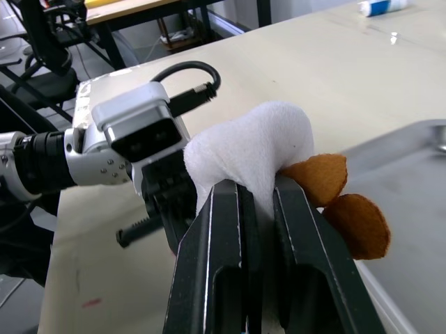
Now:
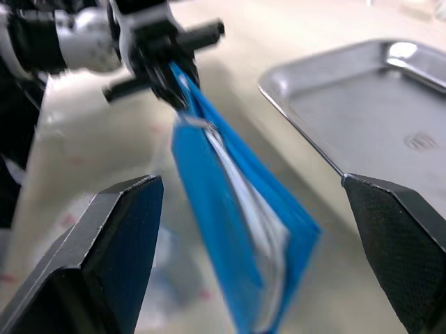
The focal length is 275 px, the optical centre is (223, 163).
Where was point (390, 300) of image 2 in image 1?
on the gripper
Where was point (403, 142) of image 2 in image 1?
out of view
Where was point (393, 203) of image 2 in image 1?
on the gripper
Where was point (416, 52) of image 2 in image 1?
out of view
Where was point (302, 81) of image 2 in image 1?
hidden
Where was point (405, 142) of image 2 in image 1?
out of view
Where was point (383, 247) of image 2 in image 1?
on the gripper
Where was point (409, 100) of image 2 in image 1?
out of view
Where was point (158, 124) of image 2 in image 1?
hidden
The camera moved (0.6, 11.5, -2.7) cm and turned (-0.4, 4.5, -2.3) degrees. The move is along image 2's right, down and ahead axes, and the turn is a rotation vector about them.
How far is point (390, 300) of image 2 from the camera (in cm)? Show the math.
Same point in image 1: it moves with the camera, so can't triangulate
Depth by eye ≈ 7.4 cm
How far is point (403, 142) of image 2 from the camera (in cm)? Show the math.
Same point in image 1: out of view, so can't triangulate
Depth by eye ≈ 23.1 cm
